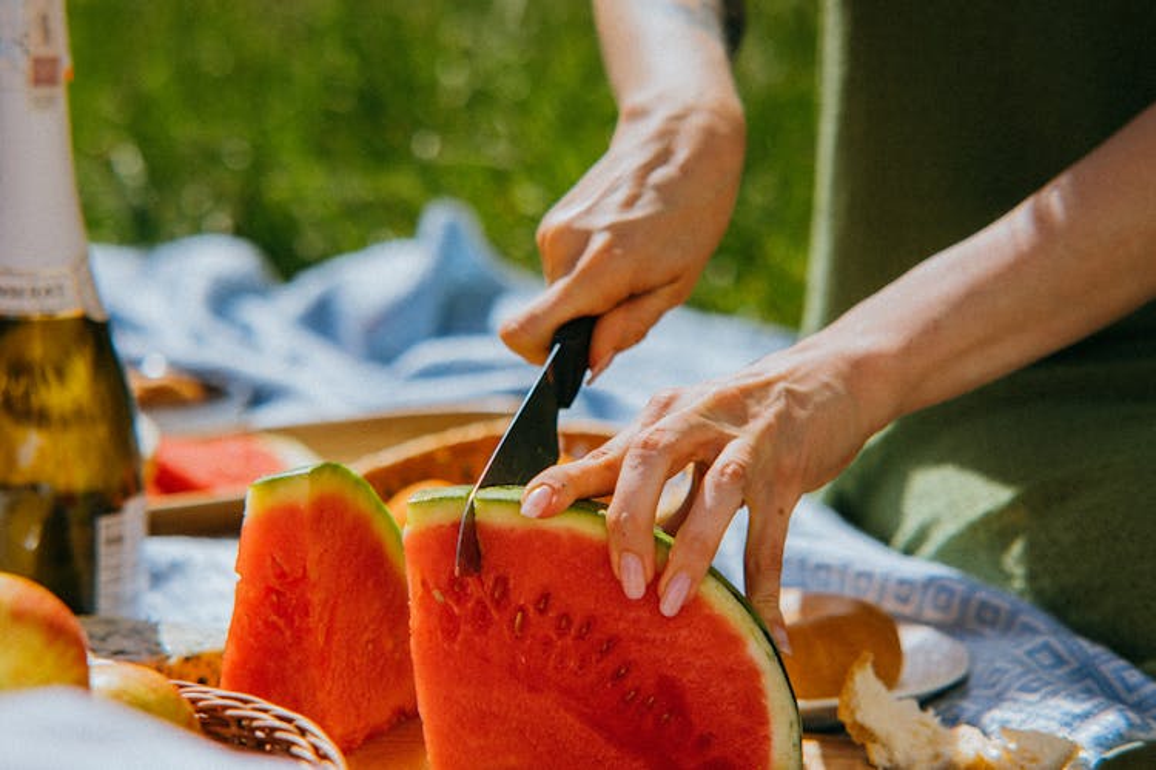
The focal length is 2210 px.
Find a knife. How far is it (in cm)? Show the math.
Location: (530, 430)
Edge pixels: (453, 572), (592, 316)
Apparent size = sqrt((592 - 453)**2 + (572 - 316)**2) = 291 px
Physical size ~ 18.9 cm
Distance = focal length * physical size / apparent size = 2210 * 18.9 / 291 = 143.5 cm
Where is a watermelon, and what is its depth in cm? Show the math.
Location: (322, 604)
Edge pixels: (304, 468), (344, 749)
Apparent size = sqrt((344 - 304)**2 + (749 - 468)**2) = 284 px
Physical size ~ 18.0 cm
Distance = focal length * physical size / apparent size = 2210 * 18.0 / 284 = 140.1 cm
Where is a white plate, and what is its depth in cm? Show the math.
Location: (914, 678)
Edge pixels: (803, 721), (964, 646)
Apparent size = sqrt((964 - 803)**2 + (721 - 646)**2) = 178 px
Physical size ~ 12.7 cm
Distance = focal length * physical size / apparent size = 2210 * 12.7 / 178 = 157.7 cm
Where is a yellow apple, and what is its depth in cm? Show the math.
Location: (141, 690)
Edge pixels: (90, 666), (199, 723)
Apparent size = sqrt((199 - 90)**2 + (723 - 666)**2) = 123 px
Physical size ~ 6.7 cm
Distance = focal length * physical size / apparent size = 2210 * 6.7 / 123 = 120.4 cm
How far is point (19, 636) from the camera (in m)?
1.169
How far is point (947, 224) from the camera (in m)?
1.959
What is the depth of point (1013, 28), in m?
1.914
